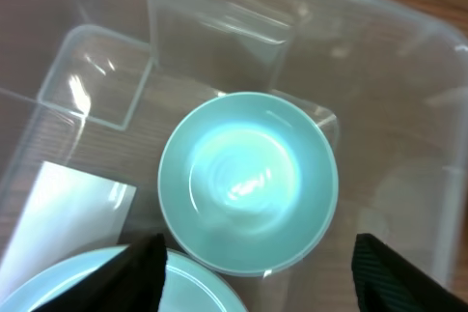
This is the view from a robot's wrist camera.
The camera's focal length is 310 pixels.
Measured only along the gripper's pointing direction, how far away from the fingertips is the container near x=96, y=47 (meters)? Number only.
0.198
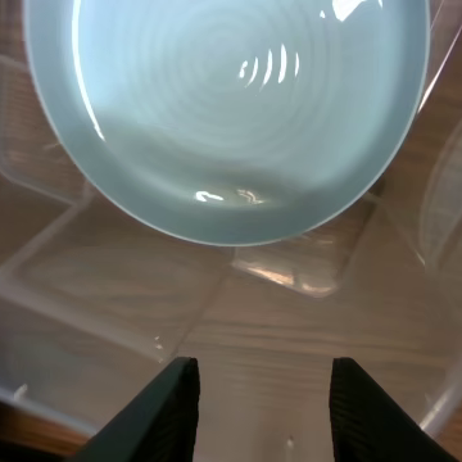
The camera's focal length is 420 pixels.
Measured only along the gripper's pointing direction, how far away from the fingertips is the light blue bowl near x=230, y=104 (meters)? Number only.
0.166
